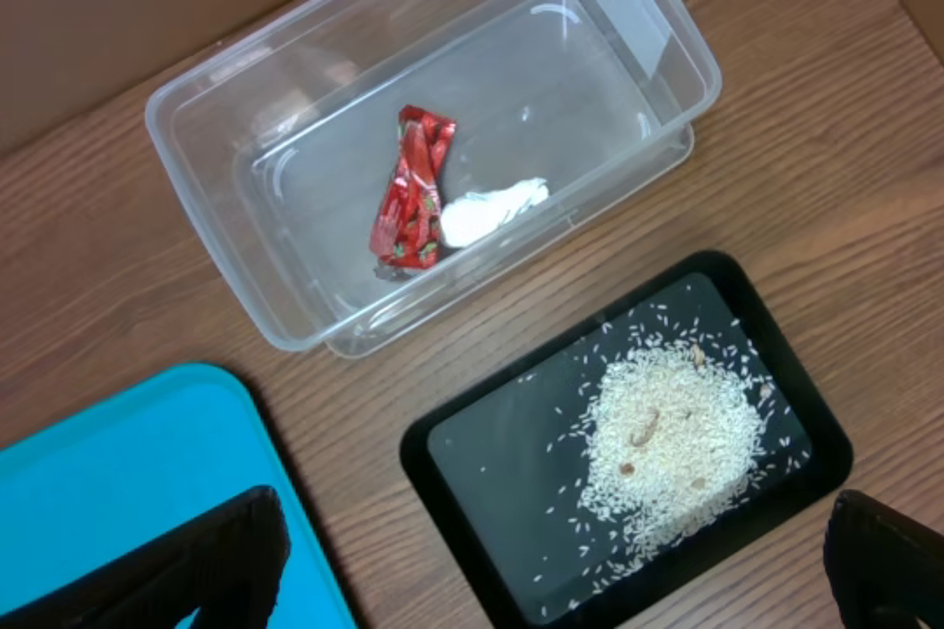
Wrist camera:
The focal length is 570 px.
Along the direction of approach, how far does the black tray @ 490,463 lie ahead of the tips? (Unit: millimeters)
265 millimeters
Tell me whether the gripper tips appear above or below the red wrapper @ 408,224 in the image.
below
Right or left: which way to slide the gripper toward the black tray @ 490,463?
left
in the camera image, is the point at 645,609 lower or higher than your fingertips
lower
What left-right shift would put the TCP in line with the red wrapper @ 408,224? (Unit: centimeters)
left by 10.5 centimeters
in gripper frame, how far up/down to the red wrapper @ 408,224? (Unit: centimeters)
down by 3.9 centimeters
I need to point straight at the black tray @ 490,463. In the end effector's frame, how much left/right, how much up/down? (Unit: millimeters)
left by 48 millimeters / down by 207 millimeters
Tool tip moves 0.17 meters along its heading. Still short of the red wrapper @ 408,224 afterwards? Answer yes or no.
yes
